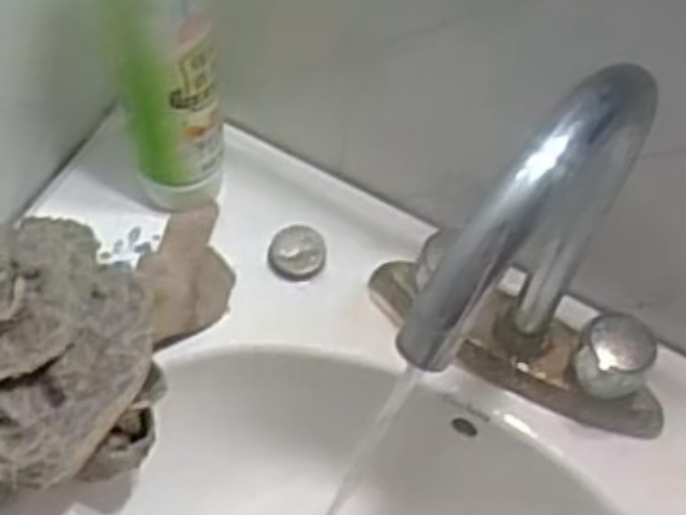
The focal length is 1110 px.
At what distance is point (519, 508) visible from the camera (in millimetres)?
675

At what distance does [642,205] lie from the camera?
61.5cm

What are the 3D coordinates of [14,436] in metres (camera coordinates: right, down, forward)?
(-0.165, 0.090, 0.558)

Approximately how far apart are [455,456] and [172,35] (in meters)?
0.31

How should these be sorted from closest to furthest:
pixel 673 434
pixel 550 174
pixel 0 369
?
pixel 550 174 → pixel 0 369 → pixel 673 434

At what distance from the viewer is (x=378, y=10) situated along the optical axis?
0.60 meters

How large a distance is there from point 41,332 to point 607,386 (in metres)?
0.31

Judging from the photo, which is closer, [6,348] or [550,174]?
[550,174]

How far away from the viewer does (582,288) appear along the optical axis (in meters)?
0.67

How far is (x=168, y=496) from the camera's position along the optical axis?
67.7 centimetres

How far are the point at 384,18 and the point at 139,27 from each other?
0.13m

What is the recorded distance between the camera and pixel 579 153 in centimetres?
41.2

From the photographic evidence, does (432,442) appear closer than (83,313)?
No

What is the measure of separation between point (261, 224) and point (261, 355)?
0.293 ft

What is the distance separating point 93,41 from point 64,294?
0.516ft

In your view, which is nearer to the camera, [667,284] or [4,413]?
[4,413]

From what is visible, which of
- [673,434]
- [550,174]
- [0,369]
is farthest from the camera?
[673,434]

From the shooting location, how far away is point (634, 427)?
0.64 meters

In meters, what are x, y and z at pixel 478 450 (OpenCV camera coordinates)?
(0.084, 0.119, 0.687)

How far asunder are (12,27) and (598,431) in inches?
15.50

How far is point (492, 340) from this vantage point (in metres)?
0.64

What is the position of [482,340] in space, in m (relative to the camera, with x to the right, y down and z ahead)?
(0.080, 0.048, 0.642)

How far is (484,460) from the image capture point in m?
0.69
